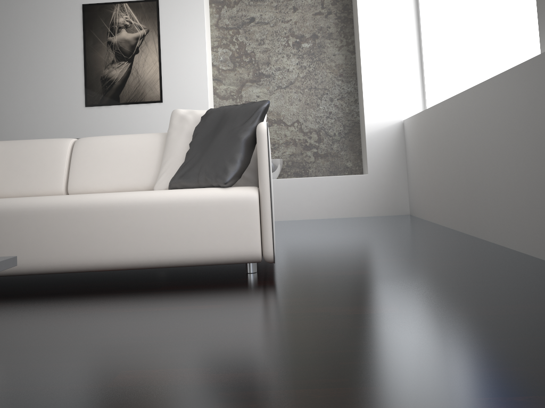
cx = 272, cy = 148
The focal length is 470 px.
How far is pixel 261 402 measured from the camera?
2.88 ft

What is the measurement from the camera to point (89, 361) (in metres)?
1.12

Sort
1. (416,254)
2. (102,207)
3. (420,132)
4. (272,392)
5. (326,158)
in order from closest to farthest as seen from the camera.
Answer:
(272,392) < (102,207) < (416,254) < (420,132) < (326,158)

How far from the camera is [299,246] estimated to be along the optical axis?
2.75 metres

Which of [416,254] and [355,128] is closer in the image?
[416,254]

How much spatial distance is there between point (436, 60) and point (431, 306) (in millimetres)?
3375

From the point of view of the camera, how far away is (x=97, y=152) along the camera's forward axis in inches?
103

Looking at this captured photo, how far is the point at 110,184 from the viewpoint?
2.53 metres

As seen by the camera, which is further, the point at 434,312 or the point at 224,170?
the point at 224,170

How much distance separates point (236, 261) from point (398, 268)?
27.1 inches

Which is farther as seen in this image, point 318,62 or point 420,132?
point 318,62

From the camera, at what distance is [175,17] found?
4481 mm

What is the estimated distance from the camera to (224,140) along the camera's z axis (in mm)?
2183

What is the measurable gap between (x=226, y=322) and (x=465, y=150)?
2020mm

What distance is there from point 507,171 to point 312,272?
3.65 feet

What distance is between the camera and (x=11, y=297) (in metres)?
1.83

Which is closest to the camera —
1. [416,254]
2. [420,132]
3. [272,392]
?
[272,392]

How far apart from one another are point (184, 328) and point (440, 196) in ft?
8.19

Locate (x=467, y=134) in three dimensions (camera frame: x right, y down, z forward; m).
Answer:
(1.16, -0.08, 2.80)

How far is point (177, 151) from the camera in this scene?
2.50 metres

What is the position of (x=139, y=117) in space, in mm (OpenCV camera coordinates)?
(-1263, -292, 4440)

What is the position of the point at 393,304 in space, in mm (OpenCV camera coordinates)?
(377, 491, 1466)

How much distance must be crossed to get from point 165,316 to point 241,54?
3571 mm
